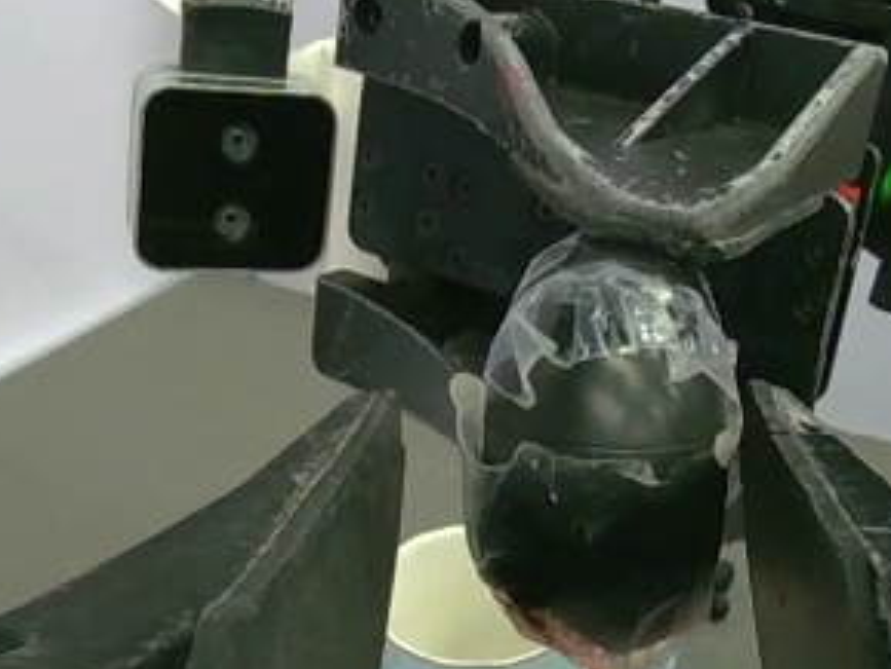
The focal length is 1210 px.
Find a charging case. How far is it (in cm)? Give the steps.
Position in the image: (605, 430)
Endpoints: (461, 441), (729, 480)
Span in the image = √((729 − 461)² + (480 − 441)²) = 271 px
Real span ≈ 2.6 cm
Depth = focal length × real span / span in the image = 1210 × 2.6 / 271 = 11.6 cm
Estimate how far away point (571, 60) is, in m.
0.22
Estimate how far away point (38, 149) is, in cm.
85.1
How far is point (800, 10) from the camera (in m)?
0.27
